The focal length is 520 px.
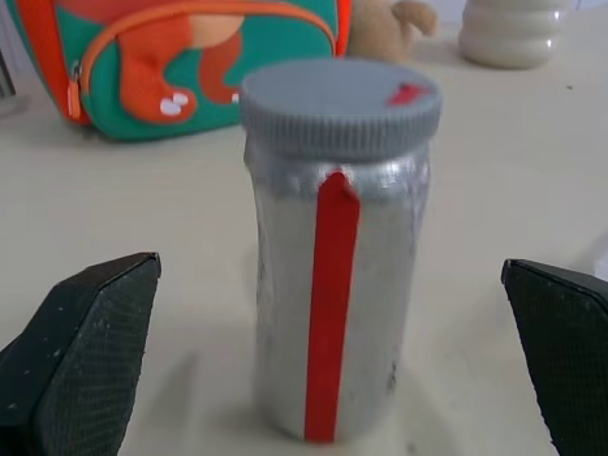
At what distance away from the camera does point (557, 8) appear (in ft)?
1.596

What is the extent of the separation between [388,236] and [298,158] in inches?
1.10

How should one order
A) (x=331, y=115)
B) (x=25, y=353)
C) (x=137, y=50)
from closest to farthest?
(x=25, y=353)
(x=331, y=115)
(x=137, y=50)

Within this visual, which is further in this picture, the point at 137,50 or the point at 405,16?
the point at 405,16

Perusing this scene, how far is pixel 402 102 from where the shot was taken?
11.5 centimetres

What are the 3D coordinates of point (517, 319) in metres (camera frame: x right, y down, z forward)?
(0.041, 0.018, 0.099)

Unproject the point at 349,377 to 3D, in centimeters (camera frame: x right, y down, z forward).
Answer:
(1.2, 4.1, 14.0)

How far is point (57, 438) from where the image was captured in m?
0.061

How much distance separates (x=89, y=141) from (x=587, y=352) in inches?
14.13

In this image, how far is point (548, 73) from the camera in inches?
20.27

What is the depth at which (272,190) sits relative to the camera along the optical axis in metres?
0.117

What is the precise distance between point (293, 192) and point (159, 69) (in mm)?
258

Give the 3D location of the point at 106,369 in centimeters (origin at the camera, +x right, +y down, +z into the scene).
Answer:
(-2.9, 2.1, 7.4)

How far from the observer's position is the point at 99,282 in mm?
79

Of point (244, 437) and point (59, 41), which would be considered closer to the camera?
point (244, 437)

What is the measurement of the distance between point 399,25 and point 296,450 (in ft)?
1.316

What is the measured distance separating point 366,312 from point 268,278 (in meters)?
0.026

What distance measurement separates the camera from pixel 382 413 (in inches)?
6.39

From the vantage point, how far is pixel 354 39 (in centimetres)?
47.2

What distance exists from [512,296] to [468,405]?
8.5 cm

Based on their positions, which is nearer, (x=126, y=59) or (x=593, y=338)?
(x=593, y=338)

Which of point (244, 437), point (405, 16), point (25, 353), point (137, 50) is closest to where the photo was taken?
point (25, 353)

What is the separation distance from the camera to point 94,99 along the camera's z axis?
0.341m
